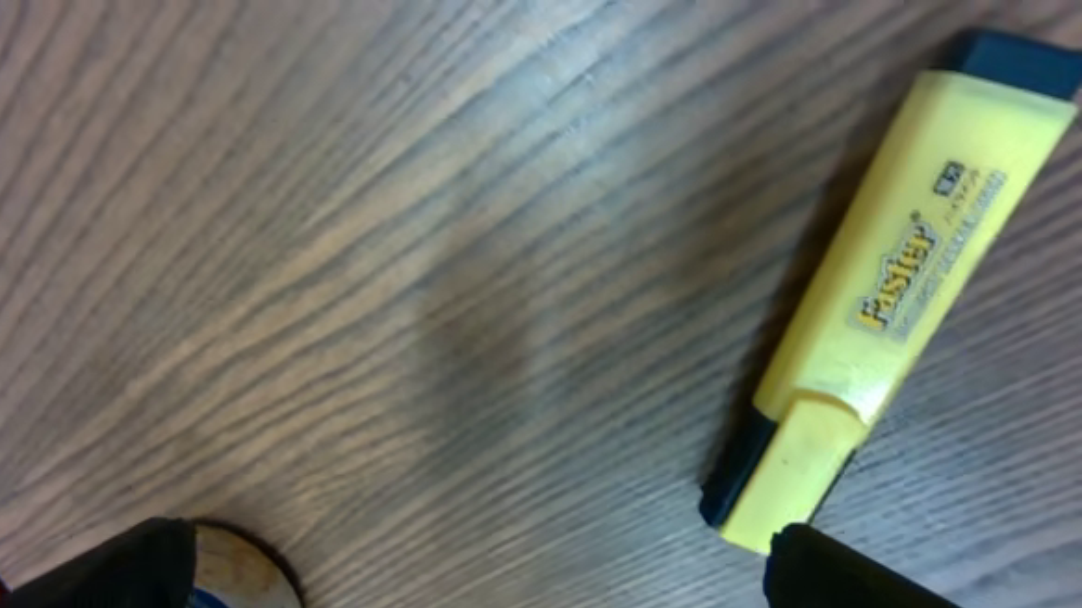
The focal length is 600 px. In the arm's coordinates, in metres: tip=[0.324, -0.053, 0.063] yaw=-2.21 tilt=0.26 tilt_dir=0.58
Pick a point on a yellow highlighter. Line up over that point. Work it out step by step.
Yellow highlighter: at (990, 110)
Where the gripper would land: (547, 376)
Error right in the image ≈ 0.078 m
Error up in the image ≈ 0.066 m
Image right, in the arm's axes = (cos(yaw), sin(yaw)) = (cos(-2.21), sin(-2.21)) = (-0.597, -0.803)
Image up, in the arm's axes = (-sin(yaw), cos(yaw)) = (0.803, -0.597)
Move = error right × image right + error up × image up = 0.078 × (-0.597, -0.803) + 0.066 × (0.803, -0.597) = (0.006, -0.102) m
Target = tip + move = (0.324, -0.053) + (0.006, -0.102) = (0.330, -0.155) m
Length of the move = √(0.006² + (-0.102)²) = 0.102 m
Lined up to begin with (within 0.02 m)? 0.102 ≥ 0.02, so no
